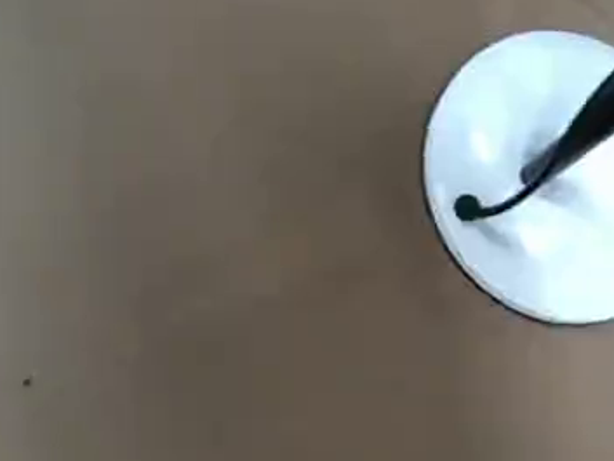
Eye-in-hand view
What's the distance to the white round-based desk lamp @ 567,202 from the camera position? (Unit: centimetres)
30.7 cm.

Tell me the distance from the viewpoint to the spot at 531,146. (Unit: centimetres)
Looks like 31.4 cm.

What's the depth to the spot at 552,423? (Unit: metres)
Its depth is about 0.284 m.

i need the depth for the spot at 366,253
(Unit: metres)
Maybe 0.294 m.

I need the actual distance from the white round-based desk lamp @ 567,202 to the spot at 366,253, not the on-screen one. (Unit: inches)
Estimated: 3.9 in.

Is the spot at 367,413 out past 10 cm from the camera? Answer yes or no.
Yes

